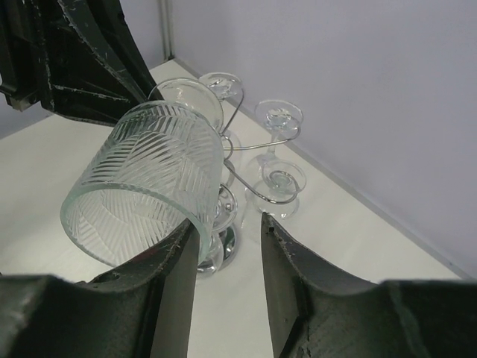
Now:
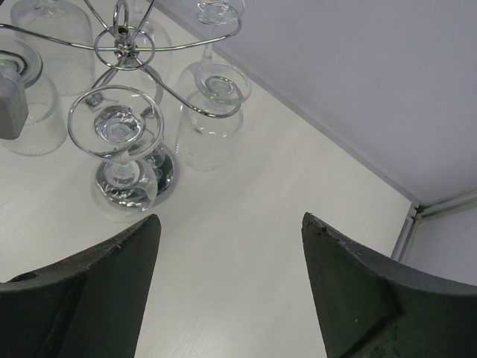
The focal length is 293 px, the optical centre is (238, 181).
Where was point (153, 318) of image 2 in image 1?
out of view
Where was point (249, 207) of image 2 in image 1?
hidden
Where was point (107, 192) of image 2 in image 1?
hidden
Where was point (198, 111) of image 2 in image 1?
[262, 198]
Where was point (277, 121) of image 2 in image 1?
[333, 201]
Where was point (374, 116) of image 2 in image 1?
[431, 202]
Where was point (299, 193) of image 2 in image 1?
[354, 273]
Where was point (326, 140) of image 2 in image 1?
[381, 222]
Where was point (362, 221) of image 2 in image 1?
hidden
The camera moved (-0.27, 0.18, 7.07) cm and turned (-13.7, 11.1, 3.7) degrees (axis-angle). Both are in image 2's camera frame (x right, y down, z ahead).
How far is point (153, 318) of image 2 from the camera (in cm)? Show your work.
In image 1: out of view, so can't triangulate
Depth ≈ 48.5 cm
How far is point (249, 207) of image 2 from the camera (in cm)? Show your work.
In image 1: hidden, so can't triangulate
Depth ≈ 60.1 cm
